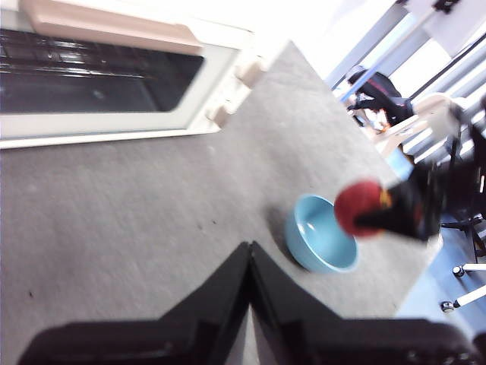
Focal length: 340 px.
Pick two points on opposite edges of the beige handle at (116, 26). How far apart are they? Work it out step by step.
Real span: about 12.7 cm
Endpoints: (26, 14), (194, 37)
Span in the image = sqrt((194 - 26)^2 + (37 - 14)^2) = 170 px
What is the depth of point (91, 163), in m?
0.399
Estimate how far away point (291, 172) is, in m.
0.627
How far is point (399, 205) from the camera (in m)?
0.378
